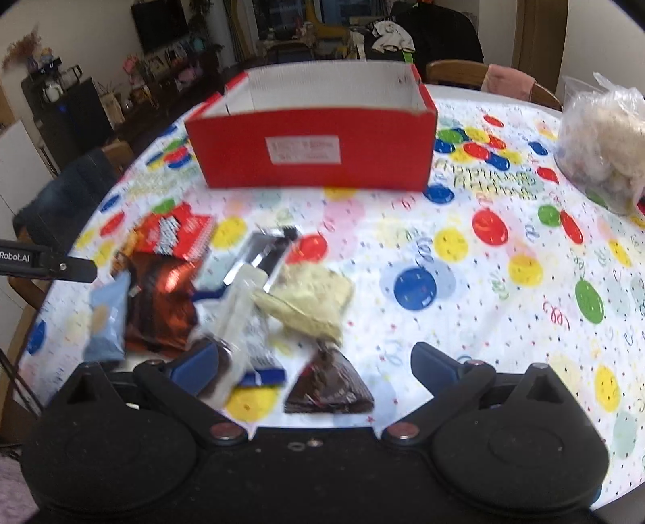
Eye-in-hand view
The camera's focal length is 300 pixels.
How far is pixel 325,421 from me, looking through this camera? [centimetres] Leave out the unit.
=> 20
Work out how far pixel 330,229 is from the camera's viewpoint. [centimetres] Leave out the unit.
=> 31
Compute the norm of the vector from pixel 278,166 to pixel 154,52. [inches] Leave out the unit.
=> 151
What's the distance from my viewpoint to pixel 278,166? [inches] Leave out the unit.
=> 13
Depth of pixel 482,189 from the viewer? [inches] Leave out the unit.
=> 13
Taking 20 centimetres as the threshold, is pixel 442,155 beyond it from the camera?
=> yes
